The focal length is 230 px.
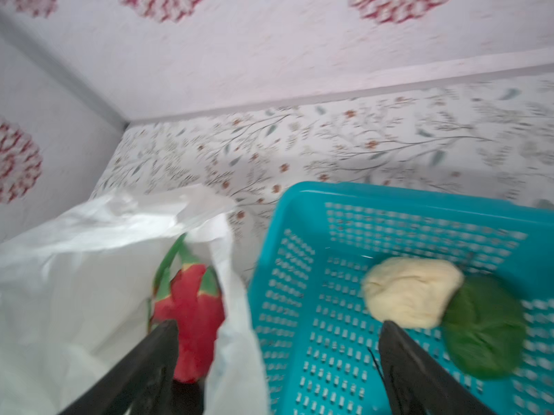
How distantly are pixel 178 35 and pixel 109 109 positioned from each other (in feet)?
1.205

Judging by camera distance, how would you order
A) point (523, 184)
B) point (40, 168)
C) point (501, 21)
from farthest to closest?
point (40, 168)
point (501, 21)
point (523, 184)

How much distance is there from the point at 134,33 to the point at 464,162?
1.976 ft

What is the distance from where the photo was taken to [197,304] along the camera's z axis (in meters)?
0.276

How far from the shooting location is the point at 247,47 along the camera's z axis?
1.397 ft

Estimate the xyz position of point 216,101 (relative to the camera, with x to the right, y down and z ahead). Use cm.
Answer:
(-14.5, -24.0, 55.7)

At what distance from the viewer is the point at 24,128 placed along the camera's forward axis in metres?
0.522

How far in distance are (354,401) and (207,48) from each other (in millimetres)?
560

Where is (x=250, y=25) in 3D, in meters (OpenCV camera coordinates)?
(-0.045, -0.293, 0.391)

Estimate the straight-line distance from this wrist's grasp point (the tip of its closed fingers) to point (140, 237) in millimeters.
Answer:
181

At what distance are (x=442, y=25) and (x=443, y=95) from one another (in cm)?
9.2

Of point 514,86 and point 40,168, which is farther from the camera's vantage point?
point 40,168

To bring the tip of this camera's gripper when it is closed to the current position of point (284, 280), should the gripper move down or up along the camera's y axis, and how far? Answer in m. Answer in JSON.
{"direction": "down", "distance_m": 0.028}

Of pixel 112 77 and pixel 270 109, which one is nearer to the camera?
pixel 270 109

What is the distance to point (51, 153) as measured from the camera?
1.865 feet

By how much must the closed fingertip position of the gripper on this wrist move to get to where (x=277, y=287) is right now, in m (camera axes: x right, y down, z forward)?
(0.001, 0.031, 0.154)

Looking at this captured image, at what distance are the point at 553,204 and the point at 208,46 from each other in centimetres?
55.6

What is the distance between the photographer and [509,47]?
1.115 ft

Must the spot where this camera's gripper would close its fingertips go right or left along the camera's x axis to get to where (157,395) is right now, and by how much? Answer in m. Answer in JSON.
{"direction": "left", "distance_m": 0.041}

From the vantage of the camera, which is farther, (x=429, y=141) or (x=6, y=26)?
(x=6, y=26)

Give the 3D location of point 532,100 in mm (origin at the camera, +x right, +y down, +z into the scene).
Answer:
(347, -136, 309)

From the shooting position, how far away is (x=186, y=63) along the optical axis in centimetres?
48.1

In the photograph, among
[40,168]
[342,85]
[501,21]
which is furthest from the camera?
[40,168]

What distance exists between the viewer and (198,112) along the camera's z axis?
0.582 metres

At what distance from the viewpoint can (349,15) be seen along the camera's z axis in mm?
350

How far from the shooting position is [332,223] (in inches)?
10.98

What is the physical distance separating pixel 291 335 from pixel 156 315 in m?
0.156
